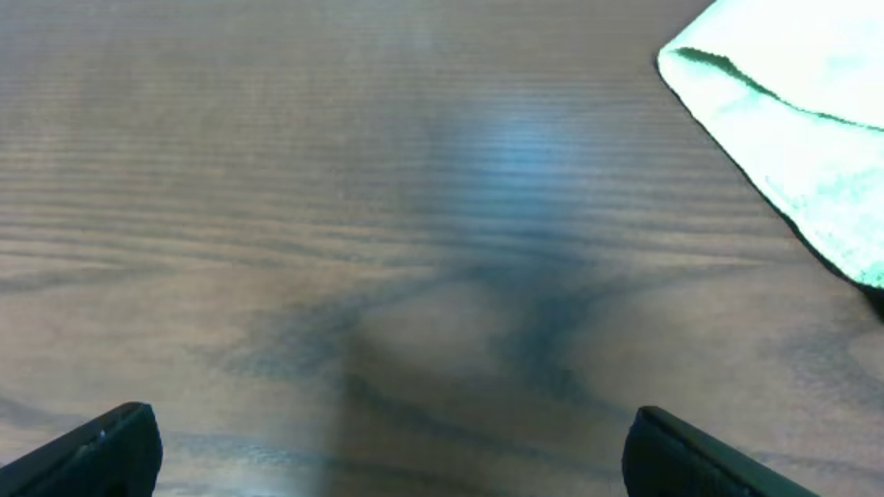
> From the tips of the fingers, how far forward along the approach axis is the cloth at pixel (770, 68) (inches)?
7.0 in
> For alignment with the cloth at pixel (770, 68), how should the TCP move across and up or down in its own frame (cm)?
17.9 cm right / 4.6 cm up
